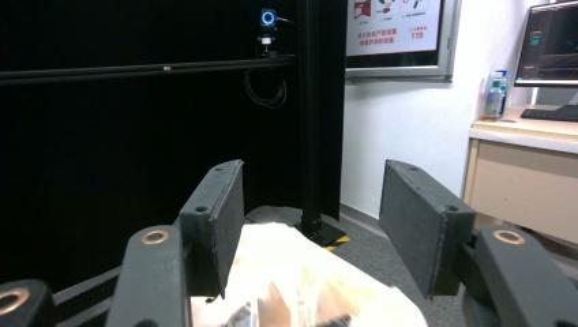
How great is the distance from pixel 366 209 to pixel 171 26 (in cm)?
144.8

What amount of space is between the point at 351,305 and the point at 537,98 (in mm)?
2128

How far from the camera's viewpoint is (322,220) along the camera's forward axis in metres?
1.957

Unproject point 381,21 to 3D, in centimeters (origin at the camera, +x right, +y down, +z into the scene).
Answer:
(44.9, -68.7, 142.3)

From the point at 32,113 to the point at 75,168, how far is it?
23.0 cm

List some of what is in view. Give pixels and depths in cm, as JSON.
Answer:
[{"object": "bag", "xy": [293, 271], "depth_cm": 20.7}]

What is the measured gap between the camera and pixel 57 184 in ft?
3.597

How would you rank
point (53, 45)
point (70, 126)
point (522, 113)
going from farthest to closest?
point (522, 113)
point (70, 126)
point (53, 45)

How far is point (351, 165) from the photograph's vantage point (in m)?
1.871

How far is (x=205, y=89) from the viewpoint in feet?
4.431

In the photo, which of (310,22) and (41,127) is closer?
(41,127)

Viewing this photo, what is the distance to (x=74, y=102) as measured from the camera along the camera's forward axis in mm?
1057

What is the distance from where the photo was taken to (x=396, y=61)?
1.432 meters

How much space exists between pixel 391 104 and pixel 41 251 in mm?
1667

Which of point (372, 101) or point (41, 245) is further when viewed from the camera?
point (372, 101)

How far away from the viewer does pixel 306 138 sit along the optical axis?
1.594 meters

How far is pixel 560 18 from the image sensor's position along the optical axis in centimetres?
127.2

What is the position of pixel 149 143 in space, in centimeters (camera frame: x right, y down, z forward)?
(-59.0, -8.3, 125.7)
